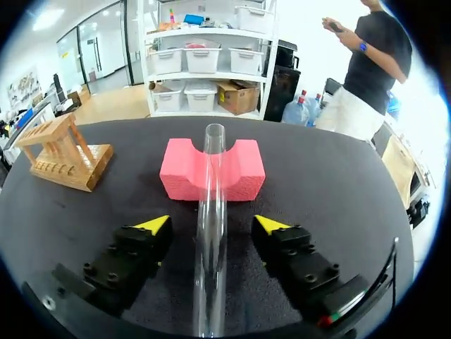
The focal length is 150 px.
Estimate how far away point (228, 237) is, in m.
0.109
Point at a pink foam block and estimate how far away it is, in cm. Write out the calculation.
Pixel: (243, 173)
Endpoints: (161, 169), (263, 170)
Span in pixels = √((263 − 161)² + (170 − 169)²) = 102 px
Actual span ≈ 7.8 cm
Distance from the camera = focal length × actual span / span in pixels = 150 × 7.8 / 102 = 11.5 cm
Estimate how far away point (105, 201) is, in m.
0.121
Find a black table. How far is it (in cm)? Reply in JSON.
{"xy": [338, 183], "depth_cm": 15.0}
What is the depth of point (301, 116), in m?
1.183
